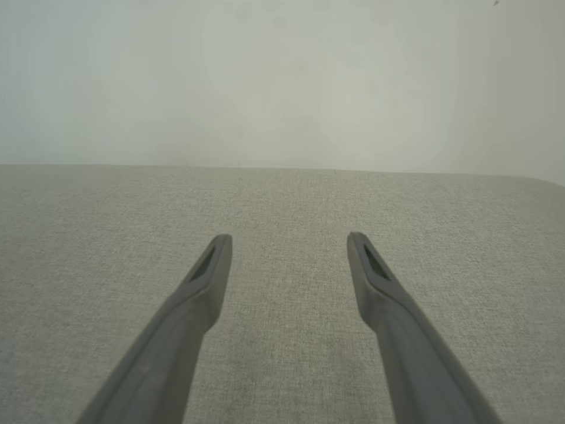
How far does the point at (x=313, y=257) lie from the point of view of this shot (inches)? roughly 8.6 inches
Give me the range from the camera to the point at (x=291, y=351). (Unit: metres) roughly 0.156 metres
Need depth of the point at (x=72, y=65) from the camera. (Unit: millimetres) roughly 505 millimetres
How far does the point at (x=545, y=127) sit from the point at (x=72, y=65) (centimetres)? roughly 80.1 centimetres
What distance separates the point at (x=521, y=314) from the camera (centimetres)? roughly 17.0 centimetres
